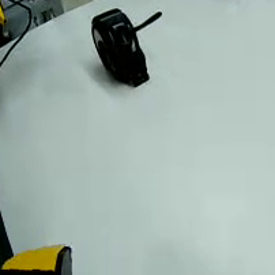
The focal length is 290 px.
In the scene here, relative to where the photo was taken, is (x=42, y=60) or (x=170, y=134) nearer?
(x=170, y=134)

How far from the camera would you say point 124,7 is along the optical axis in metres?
0.585

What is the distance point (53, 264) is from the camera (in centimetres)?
10.0

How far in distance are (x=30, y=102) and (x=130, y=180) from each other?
225 millimetres

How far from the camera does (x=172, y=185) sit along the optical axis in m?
0.256

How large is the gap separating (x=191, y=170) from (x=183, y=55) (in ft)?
0.647

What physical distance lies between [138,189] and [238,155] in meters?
0.099

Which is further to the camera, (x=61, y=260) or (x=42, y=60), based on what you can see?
(x=42, y=60)

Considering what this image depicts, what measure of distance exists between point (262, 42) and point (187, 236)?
0.979 ft

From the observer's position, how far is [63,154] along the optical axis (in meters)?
0.322

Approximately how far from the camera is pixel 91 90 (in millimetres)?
388

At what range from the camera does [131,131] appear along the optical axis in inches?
12.46

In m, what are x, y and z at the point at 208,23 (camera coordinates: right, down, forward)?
(0.112, -0.189, 0.442)

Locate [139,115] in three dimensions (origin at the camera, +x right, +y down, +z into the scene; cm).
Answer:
(0.2, -2.5, 33.1)

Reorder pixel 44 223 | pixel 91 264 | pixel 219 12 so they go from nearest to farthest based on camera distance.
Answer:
pixel 91 264 → pixel 44 223 → pixel 219 12

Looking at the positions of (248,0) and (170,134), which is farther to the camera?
(248,0)

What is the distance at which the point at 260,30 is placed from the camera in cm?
39.6

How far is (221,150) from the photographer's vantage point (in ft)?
0.874

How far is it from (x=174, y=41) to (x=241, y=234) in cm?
31.3

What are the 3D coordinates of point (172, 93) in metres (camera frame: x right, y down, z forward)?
(0.041, -0.053, 0.341)

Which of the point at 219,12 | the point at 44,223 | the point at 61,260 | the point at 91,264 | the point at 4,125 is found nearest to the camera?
the point at 61,260

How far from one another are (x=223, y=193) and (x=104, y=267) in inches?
4.72

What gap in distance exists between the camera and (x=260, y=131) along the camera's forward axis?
268 millimetres
